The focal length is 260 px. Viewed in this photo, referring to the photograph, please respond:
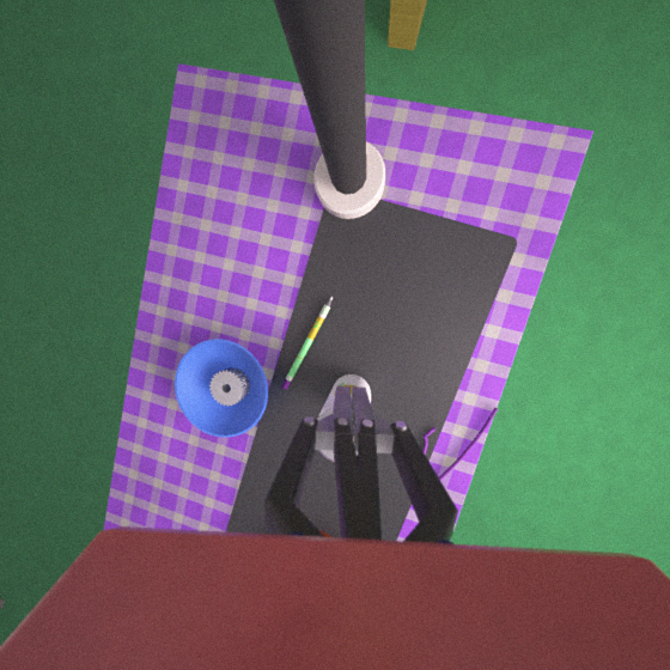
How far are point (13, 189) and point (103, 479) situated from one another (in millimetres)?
1445

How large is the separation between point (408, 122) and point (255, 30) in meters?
1.194

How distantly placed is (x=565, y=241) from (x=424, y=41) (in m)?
0.870

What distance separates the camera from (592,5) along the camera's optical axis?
83.8cm

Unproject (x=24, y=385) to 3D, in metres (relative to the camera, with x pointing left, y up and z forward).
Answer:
(1.567, -0.257, 1.295)

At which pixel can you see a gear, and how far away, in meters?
[224,390], 0.365 meters

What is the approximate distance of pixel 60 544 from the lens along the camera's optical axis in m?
1.355

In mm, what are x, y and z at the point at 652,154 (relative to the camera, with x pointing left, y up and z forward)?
(-1054, 597, 851)

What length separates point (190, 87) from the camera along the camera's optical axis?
35.9 centimetres

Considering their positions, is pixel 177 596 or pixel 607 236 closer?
pixel 177 596

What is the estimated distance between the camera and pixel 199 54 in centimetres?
102.8

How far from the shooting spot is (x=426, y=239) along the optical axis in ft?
1.088

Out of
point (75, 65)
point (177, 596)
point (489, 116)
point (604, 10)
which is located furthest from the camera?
point (75, 65)

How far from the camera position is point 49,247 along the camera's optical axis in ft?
3.947

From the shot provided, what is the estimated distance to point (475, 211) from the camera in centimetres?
32.3

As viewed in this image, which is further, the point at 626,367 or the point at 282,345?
the point at 626,367

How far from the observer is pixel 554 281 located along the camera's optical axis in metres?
0.924

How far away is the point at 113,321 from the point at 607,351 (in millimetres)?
2028

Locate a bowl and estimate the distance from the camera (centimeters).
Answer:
[199,394], 38.2 centimeters

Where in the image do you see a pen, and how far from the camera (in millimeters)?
[306, 343], 357 millimeters
